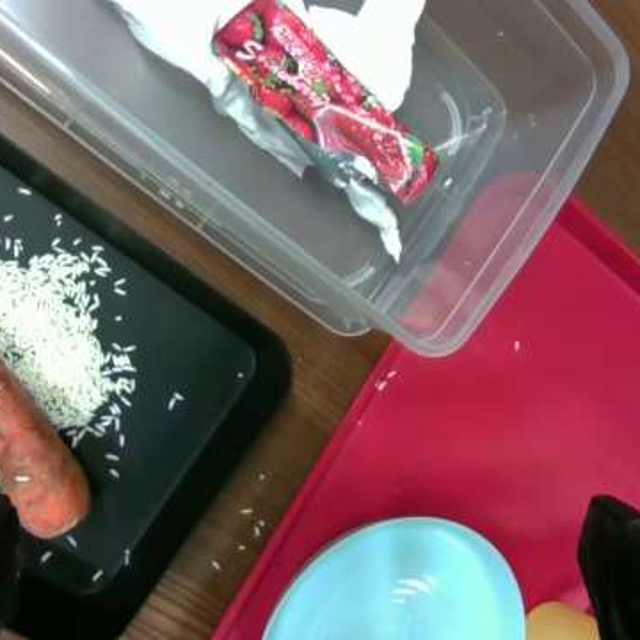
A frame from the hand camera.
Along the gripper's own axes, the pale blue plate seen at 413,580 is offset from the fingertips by 0.070 metres right, 0.241 metres down and 0.189 metres forward.
